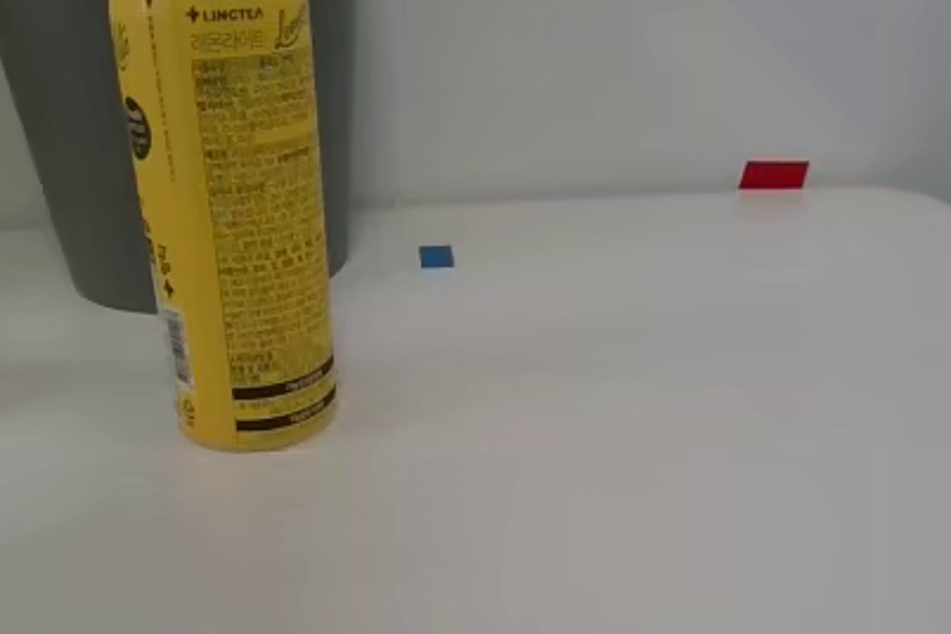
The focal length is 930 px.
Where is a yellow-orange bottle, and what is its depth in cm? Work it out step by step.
Position in the image: (211, 36)
Endpoints: (127, 127), (316, 110)
Size in the image = √((316 - 127)² + (127 - 110)²) = 190 px
Actual size ≈ 6.1 cm
Depth = focal length × actual size / size in the image = 930 × 6.1 / 190 = 29.9 cm
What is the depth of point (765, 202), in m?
0.601
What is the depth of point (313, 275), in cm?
32.7
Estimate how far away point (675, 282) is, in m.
0.483
